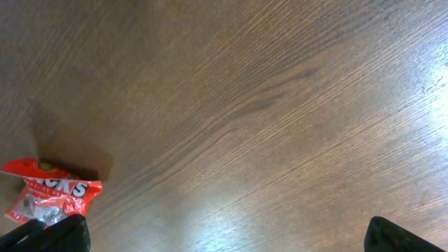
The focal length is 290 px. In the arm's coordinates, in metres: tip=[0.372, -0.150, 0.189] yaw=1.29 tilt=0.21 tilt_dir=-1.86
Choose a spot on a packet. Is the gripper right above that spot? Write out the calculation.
Packet: at (56, 196)
Where the gripper would land: (271, 78)
Offset right in the picture ~ -0.255 m
Offset up in the picture ~ -0.157 m
Picture right, in the arm's axes = (cos(yaw), sin(yaw)) = (cos(1.29), sin(1.29)) = (0.277, 0.961)
Picture up, in the arm's axes = (-sin(yaw), cos(yaw)) = (-0.961, 0.277)
Move = offset right * picture right + offset up * picture up = -0.255 * (0.277, 0.961) + (-0.157) * (-0.961, 0.277) = (0.080, -0.289) m
Target = tip + move = (0.372, -0.150) + (0.080, -0.289) = (0.452, -0.439) m
Distance to move = sqrt(0.080**2 + (-0.289)**2) = 0.300 m
Lined up (within 0.02 m)? 0.300 >= 0.02, so no
